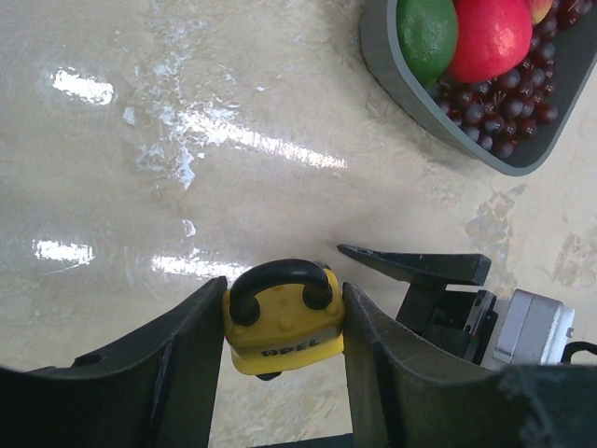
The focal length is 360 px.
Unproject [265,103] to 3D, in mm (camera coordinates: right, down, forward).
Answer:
(-31, -100, 293)

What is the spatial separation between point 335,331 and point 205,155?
193mm

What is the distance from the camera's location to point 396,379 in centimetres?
6.3

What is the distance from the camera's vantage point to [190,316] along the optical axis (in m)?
0.10

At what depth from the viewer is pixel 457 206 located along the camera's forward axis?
1.379ft

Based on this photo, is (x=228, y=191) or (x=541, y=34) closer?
(x=228, y=191)

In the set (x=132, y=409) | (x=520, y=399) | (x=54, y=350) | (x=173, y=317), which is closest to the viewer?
(x=520, y=399)

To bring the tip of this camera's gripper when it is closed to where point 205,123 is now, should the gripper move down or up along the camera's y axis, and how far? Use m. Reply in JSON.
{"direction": "up", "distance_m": 0.103}

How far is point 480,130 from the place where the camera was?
34.9 cm

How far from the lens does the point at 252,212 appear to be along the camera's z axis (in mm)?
308

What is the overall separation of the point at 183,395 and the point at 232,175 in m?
0.23

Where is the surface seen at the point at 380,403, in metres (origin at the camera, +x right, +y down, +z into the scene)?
(0.015, 0.036, 0.073)

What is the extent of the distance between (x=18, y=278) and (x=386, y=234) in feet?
1.02

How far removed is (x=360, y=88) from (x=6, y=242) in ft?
0.97

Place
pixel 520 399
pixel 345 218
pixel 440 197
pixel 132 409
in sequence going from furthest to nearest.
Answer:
pixel 440 197
pixel 345 218
pixel 132 409
pixel 520 399

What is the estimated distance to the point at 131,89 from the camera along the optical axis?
0.814ft

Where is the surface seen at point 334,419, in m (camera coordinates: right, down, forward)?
(0.034, 0.216, 0.406)

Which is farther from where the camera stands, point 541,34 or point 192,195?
point 541,34

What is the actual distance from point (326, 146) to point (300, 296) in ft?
0.71

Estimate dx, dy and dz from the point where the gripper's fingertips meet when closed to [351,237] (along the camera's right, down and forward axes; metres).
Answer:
(0.054, -0.014, 0.212)

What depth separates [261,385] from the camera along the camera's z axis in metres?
0.35

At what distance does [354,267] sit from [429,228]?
105 mm

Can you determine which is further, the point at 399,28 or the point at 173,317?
the point at 399,28

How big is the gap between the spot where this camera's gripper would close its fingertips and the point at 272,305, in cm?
1.5

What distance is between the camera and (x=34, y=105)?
0.741 ft

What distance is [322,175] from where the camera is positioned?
0.33 metres

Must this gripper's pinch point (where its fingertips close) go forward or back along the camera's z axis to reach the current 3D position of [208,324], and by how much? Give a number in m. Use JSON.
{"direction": "back", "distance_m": 0.039}
